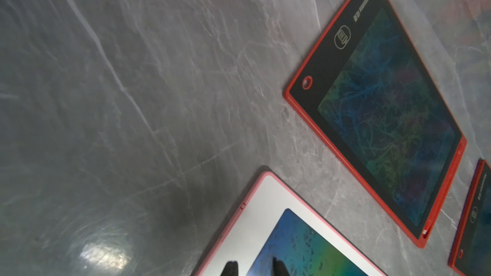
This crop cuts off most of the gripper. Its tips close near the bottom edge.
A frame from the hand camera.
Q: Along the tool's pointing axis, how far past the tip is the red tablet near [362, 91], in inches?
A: Around 4.5 in forward.
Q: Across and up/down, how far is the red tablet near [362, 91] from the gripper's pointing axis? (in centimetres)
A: You'd move 9.0 cm right and 6.7 cm up.
